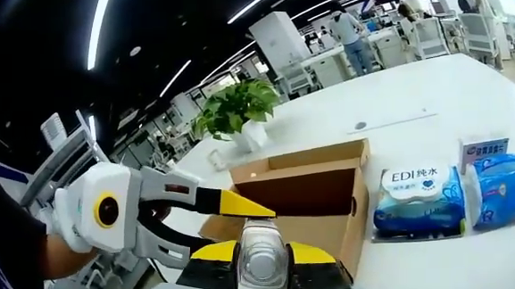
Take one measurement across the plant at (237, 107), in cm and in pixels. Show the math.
True size ≈ 36.8 cm
Edges: (193, 128), (274, 90)
Size in the image = sqrt((274 - 193)^2 + (128 - 90)^2) = 89 px
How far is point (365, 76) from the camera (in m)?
0.868
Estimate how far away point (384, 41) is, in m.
2.009
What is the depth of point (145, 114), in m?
5.112
